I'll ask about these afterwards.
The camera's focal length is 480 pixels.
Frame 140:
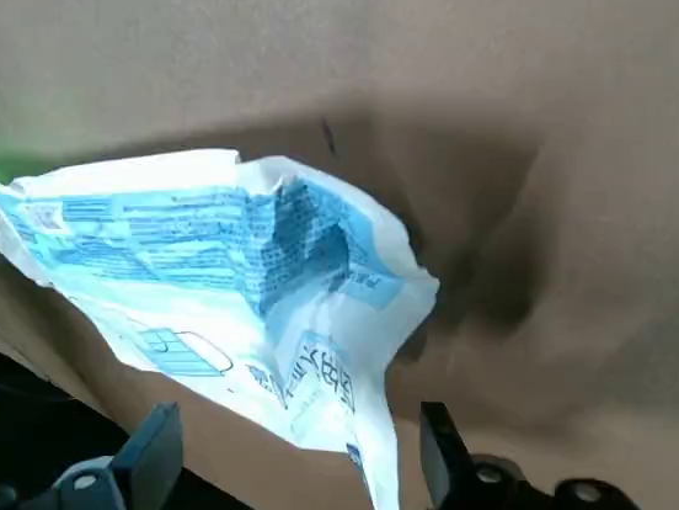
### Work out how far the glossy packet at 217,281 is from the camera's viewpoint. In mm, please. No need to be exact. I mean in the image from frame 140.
141

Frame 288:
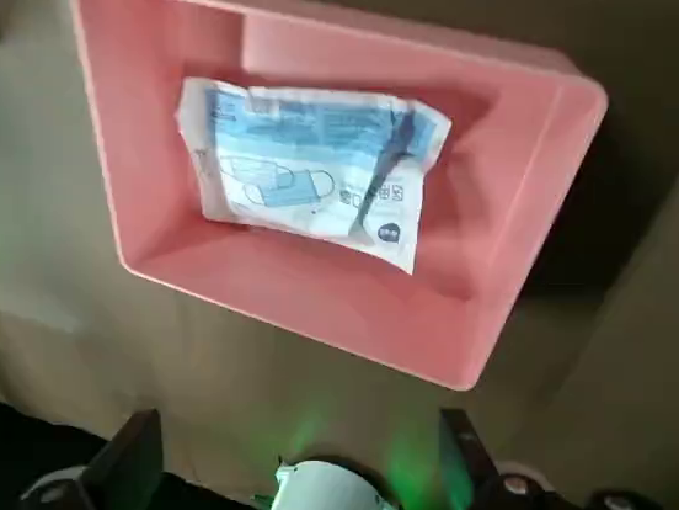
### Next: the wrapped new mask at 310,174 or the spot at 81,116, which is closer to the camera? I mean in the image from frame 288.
wrapped new mask at 310,174

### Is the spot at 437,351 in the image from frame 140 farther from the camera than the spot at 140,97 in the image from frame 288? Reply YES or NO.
NO

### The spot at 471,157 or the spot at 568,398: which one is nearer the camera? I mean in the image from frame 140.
spot at 471,157

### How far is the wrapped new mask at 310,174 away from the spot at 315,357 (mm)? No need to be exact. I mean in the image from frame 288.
255

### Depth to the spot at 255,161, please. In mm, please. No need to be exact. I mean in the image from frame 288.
411

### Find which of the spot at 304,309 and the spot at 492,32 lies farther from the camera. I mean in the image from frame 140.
spot at 304,309

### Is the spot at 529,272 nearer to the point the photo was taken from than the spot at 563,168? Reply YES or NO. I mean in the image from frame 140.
NO

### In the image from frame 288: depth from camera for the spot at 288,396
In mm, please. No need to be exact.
630

